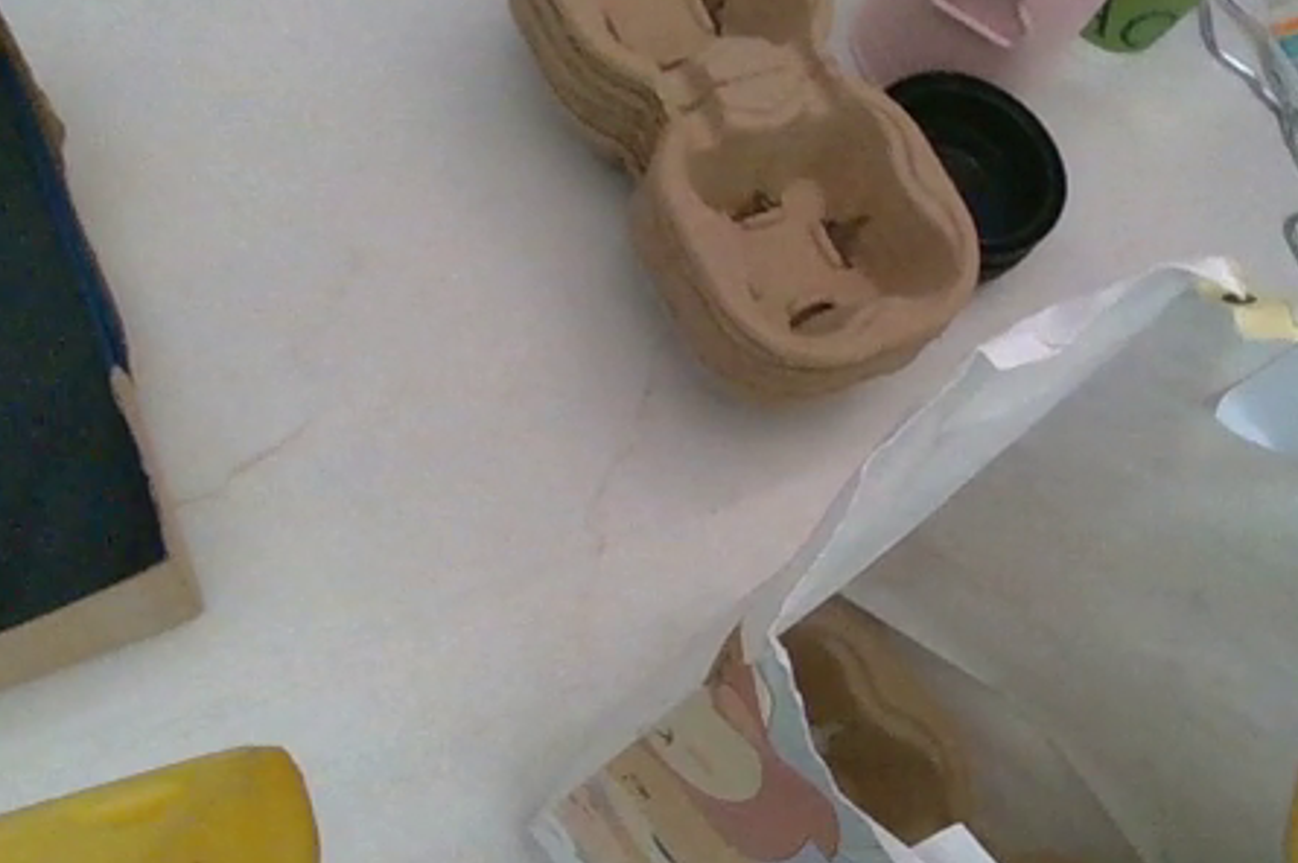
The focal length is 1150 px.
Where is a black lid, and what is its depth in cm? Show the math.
Position in the image: (996, 147)
Endpoints: (948, 73), (1035, 244)
Apparent size = sqrt((1035 - 948)^2 + (244 - 73)^2) = 192 px
True size ≈ 8.4 cm
Depth = focal length * true size / apparent size = 1150 * 8.4 / 192 = 50.3 cm
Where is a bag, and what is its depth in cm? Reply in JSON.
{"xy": [1197, 532], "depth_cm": 25.8}
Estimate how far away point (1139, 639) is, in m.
0.300
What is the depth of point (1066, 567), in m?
0.298
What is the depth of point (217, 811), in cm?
8.1
